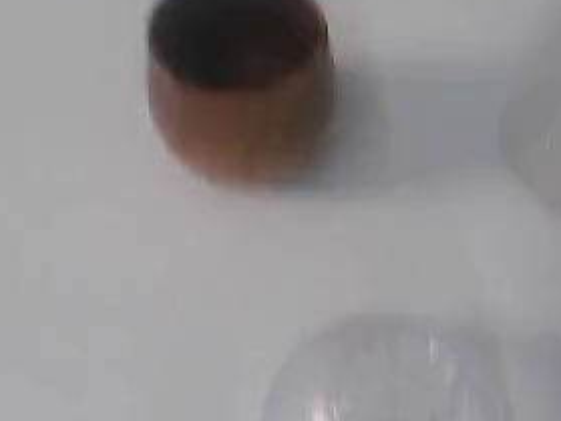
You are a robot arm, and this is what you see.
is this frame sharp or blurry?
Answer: It's blurry, with soft edges throughout.
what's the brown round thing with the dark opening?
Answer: A brown cup or small bowl
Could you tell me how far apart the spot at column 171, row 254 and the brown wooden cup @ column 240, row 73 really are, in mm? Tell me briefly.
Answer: About 77 mm apart.
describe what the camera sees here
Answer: A brown cup-like container sits on a pale surface, with a clear rounded object at the bottom edge and a whitish object partly in view at the right.
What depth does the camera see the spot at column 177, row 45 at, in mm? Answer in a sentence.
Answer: I'd say 372 mm.
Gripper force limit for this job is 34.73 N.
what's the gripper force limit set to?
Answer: 34.73 N
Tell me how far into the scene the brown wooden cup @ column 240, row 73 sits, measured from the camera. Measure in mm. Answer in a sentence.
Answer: The depth is 396 mm.
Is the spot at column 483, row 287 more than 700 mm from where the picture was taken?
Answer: no
